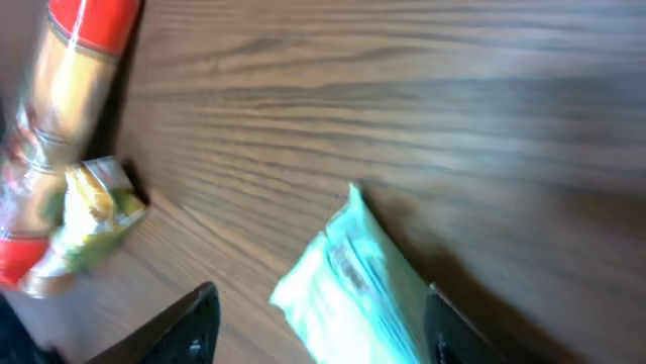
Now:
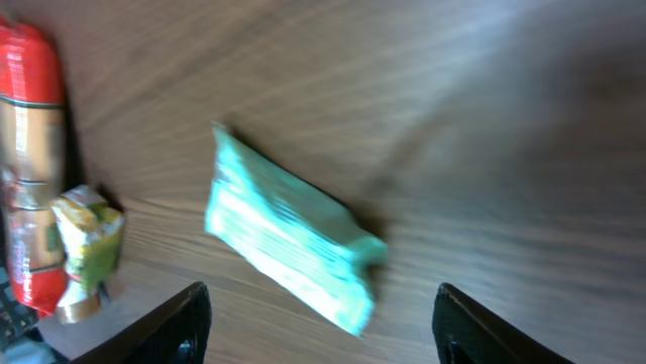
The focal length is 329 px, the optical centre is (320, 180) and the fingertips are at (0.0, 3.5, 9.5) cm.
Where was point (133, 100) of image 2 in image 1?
[224, 94]
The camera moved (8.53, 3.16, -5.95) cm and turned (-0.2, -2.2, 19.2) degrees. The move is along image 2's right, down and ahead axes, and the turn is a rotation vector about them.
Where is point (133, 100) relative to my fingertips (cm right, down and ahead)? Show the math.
In image 1: (224, 94)
Lens distortion: small
Without the rotation = (224, 94) rotated by (0.2, 2.2, -19.2) degrees = (215, 128)
Disparity in x = 215 - 133 = 82 px
Pixels from centre = 215 - 320 = -105 px
Depth = (focal length · move right - pixels from centre · move ahead) / disparity = (329 · 8.53 - (-105) · (-5.95)) / 82 = (2806.37 - 624.75) / 82 = 2181.62 / 82 = 26.6 cm
Right of the camera = (x - centre x) · depth / focal length = (133 - 320) · 26.6 / 329 = -15.1 cm
Down from the camera = (y - centre y) · depth / focal length = (100 - 180) · 26.6 / 329 = -6.5 cm
From the fingertips = (right, down, depth) - fingertips = (-15.1, -6.5, 26.6) - (0.0, 3.5, 9.5) = (-15.1, -10.0, 17.1) cm
Is that point where the fingertips would close? no
